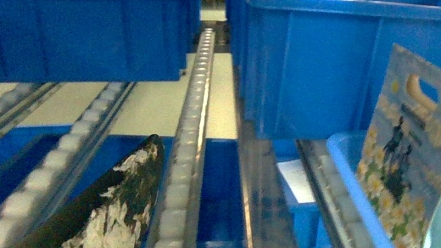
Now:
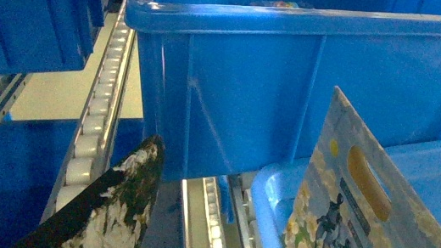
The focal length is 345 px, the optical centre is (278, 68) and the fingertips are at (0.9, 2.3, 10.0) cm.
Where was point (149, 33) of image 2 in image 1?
[264, 9]
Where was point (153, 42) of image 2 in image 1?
[264, 17]
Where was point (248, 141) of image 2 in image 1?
[324, 109]
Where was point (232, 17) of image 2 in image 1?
out of view
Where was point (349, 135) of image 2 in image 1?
[406, 69]
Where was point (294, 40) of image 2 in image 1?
[360, 20]
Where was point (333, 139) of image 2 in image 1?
[394, 80]
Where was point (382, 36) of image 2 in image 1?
[426, 21]
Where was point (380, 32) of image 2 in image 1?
[424, 17]
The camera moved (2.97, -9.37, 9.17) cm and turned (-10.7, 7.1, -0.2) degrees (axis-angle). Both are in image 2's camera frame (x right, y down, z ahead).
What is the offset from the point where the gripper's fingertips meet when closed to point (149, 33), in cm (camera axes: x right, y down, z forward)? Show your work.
Same point in image 1: (264, 9)
Lens distortion: small
With the camera's turn undone = (264, 9) rotated by (10.7, -7.1, 0.2) degrees = (219, -62)
Shift in y = -62 - 33 = -95 px
Pixels from centre = -62 - 68 = -130 px
Depth = (focal length * move down - pixels from centre * move ahead) / shift = (345 * (-9.37) - (-130) * 9.17) / (-95) = (-3232.65 - (-1192.1)) / (-95) = -2040.55 / (-95) = 21.5 cm
Right of the camera = (x - centre x) * depth / focal length = (149 - 278) * 21.5 / 345 = -8.0 cm
Down from the camera = (y - centre y) * depth / focal length = (33 - 68) * 21.5 / 345 = -2.2 cm
Offset = (right, down, depth) - fingertips = (-8.0, -2.2, 21.5) - (0.9, 2.3, 10.0) = (-8.9, -4.5, 11.5) cm
Between the fingers? no
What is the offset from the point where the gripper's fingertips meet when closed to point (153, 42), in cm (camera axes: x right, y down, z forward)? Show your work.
Same point in image 1: (264, 17)
Lens distortion: small
With the camera's turn undone = (264, 17) rotated by (10.7, -7.1, 0.2) degrees = (219, -53)
Shift in y = -53 - 42 = -95 px
Pixels from centre = -53 - 68 = -121 px
Depth = (focal length * move down - pixels from centre * move ahead) / shift = (345 * (-9.37) - (-121) * 9.17) / (-95) = (-3232.65 - (-1109.57)) / (-95) = -2123.08 / (-95) = 22.3 cm
Right of the camera = (x - centre x) * depth / focal length = (153 - 278) * 22.3 / 345 = -8.1 cm
Down from the camera = (y - centre y) * depth / focal length = (42 - 68) * 22.3 / 345 = -1.7 cm
Offset = (right, down, depth) - fingertips = (-8.1, -1.7, 22.3) - (0.9, 2.3, 10.0) = (-9.0, -4.0, 12.3) cm
Between the fingers? no
